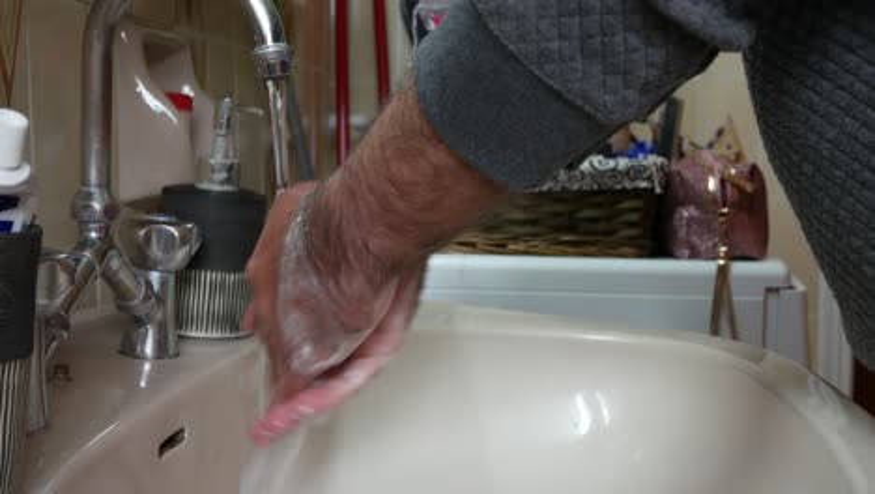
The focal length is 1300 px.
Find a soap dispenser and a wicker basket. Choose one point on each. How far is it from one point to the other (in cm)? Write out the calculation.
Soap dispenser: at (219, 236), depth ≈ 93.5 cm
Wicker basket: at (576, 214), depth ≈ 128.5 cm
Difference in the image plane ≈ 29.6 cm
Depth difference = 128.5 - 93.5 = 35.0 cm
Total distance = √(difference in the image plane² + depth difference²) = √(29.6² + 35.0²) = 45.8 cm
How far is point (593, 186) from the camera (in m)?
1.256
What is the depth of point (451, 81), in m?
0.612
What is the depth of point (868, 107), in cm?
61.9
